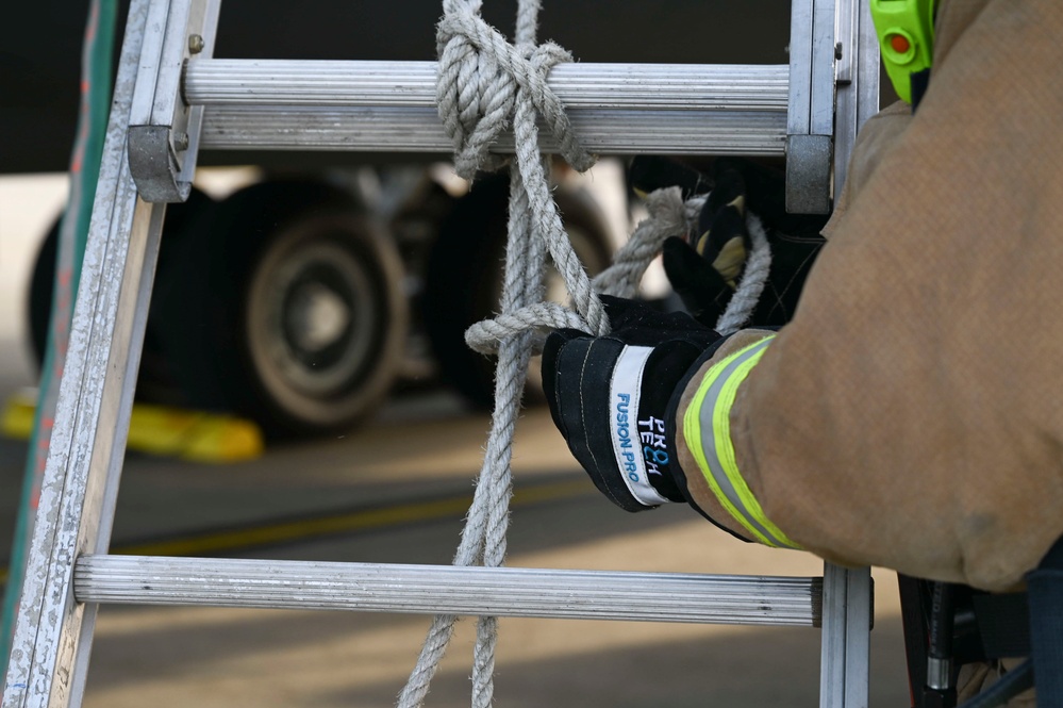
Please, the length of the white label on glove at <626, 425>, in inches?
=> 3.5 inches.
